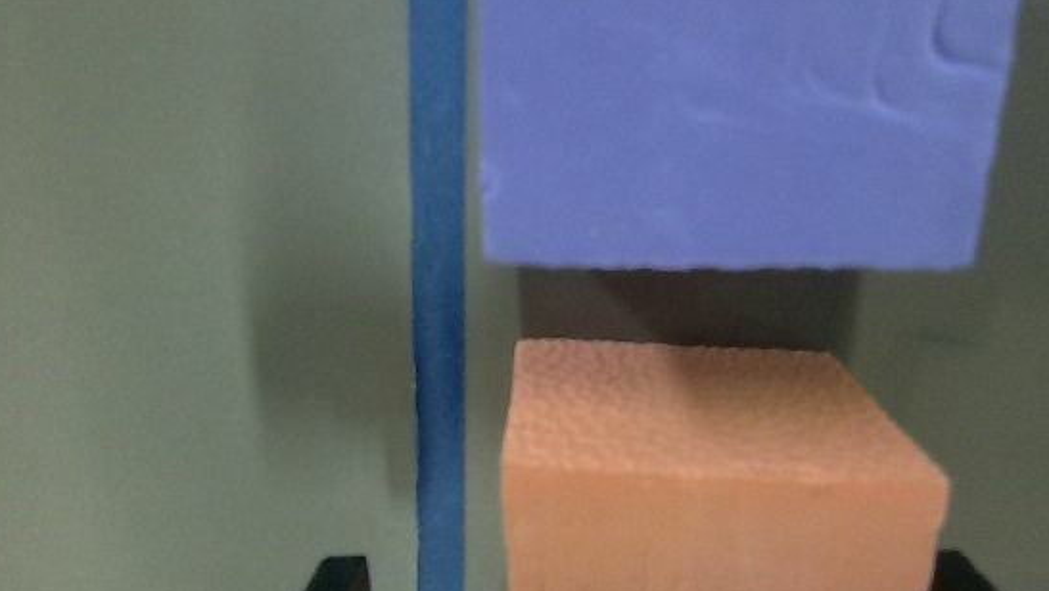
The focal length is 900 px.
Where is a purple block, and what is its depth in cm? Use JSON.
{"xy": [733, 79], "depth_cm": 10.1}
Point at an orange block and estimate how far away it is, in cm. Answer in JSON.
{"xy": [723, 519], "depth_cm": 11.8}
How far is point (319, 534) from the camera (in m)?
0.183
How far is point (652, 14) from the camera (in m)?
0.100
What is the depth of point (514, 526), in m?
0.120
